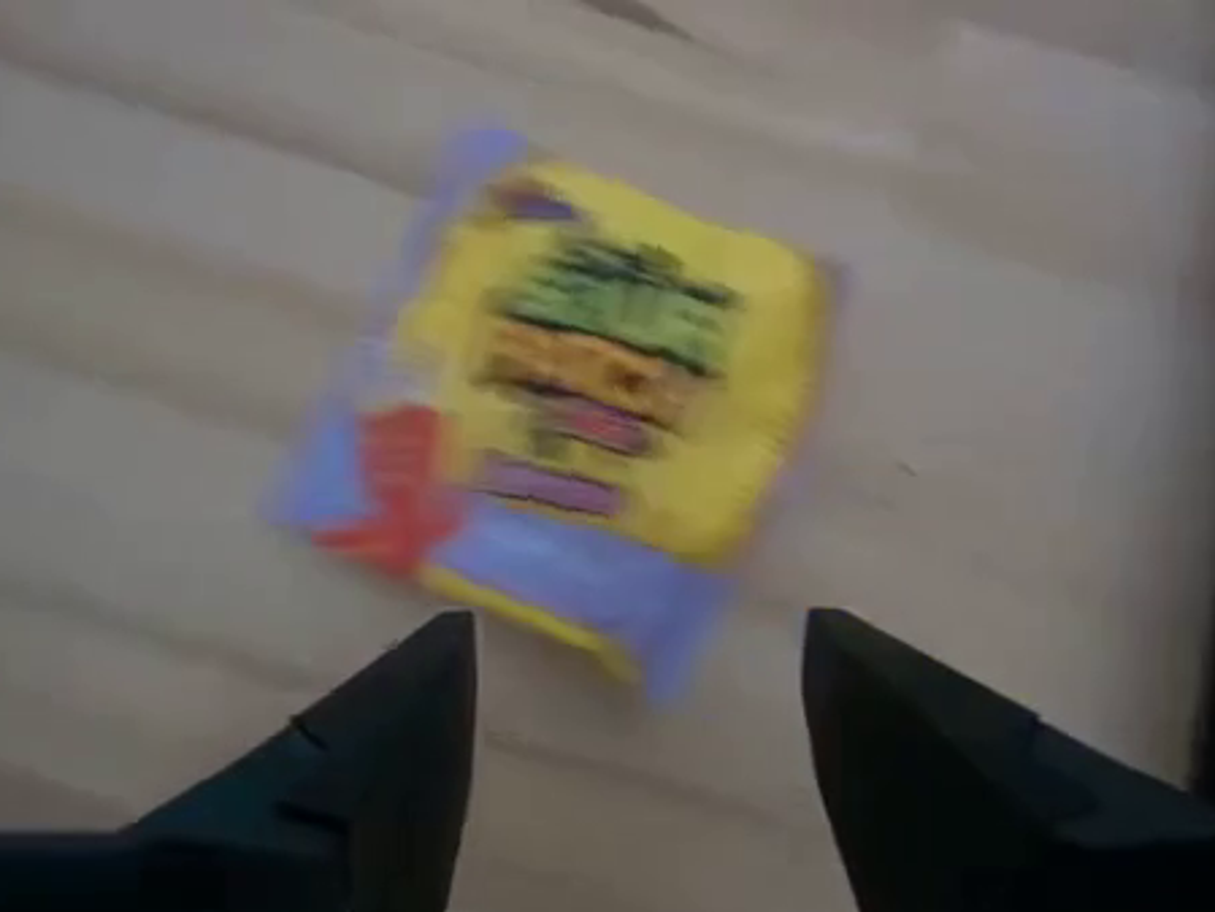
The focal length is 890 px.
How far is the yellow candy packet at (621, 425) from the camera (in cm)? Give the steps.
Real span ≈ 7.5 cm
Opposite edges: (380, 317), (770, 493)
Span in pixels = √((770 - 380)² + (493 - 317)²) = 428 px
Distance from the camera = focal length × real span / span in pixels = 890 × 7.5 / 428 = 15.6 cm
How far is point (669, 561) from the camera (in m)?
0.142
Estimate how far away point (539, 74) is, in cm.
17.0
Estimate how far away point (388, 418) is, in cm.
15.3
